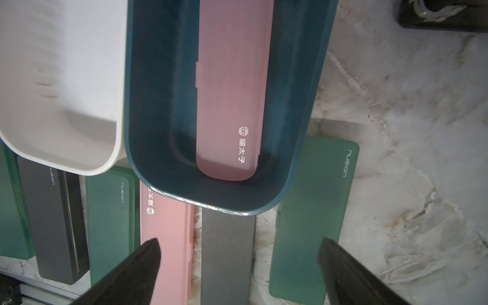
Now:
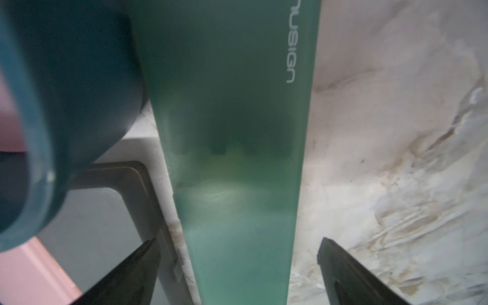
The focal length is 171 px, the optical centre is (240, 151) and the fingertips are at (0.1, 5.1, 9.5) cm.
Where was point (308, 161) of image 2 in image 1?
[345, 211]
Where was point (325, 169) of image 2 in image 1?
[354, 218]
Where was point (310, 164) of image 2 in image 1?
[346, 213]
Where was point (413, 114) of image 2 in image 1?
[402, 198]
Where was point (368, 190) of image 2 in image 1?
[378, 237]
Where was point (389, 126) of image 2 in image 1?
[389, 202]
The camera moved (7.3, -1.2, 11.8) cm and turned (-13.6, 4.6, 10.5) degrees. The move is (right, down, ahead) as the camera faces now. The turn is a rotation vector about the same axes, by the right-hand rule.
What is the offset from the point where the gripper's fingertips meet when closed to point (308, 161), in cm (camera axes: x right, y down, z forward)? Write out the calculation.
In image 1: (345, 211)
Lens distortion: small
Corrected for the turn = (345, 211) rotated by (13.6, -4.6, -10.5) degrees = (328, 150)
Parallax in x = 328 - 308 = 20 px
Pixels from centre = 328 - 240 = 88 px
Depth = (focal length * move right - pixels from centre * move ahead) / parallax = (171 * 7.3 - 88 * 11.8) / 20 = (1248.3 - 1038.4) / 20 = 209.9 / 20 = 10.5 cm
Right of the camera = (x - centre x) * depth / focal length = (308 - 240) * 10.5 / 171 = 4.2 cm
Down from the camera = (y - centre y) * depth / focal length = (161 - 151) * 10.5 / 171 = 0.6 cm
From the fingertips = (right, down, depth) - fingertips = (4.2, 0.6, 10.5) - (0.1, 5.1, 9.5) = (4.1, -4.5, 1.0) cm
Is that point where the fingertips would close? no
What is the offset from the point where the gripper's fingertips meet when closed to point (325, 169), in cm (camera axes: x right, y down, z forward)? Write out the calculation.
In image 1: (354, 218)
Lens distortion: small, but non-square pixels can throw off triangulation
Depth ~ 11.5 cm
Right of the camera = (x - centre x) * depth / focal length = (325 - 240) * 11.5 / 171 = 5.7 cm
Down from the camera = (y - centre y) * depth / focal length = (169 - 151) * 11.5 / 171 = 1.2 cm
From the fingertips = (right, down, depth) - fingertips = (5.7, 1.2, 11.5) - (0.1, 5.1, 9.5) = (5.6, -3.9, 2.0) cm
Is that point where the fingertips would close? no
